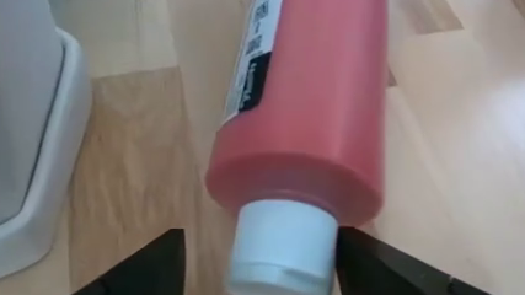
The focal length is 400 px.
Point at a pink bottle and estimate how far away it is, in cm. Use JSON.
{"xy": [294, 176], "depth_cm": 9.9}
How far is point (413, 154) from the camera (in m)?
0.150
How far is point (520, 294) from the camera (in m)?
0.126
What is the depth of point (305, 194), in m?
0.101
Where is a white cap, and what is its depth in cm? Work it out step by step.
Pixel: (280, 278)
Opposite edges: (233, 246), (334, 263)
Span in pixels = √((334 - 233)² + (263 - 246)²) = 102 px
Actual span ≈ 2.6 cm
Depth = focal length · actual span / span in pixels = 400 · 2.6 / 102 = 10.2 cm
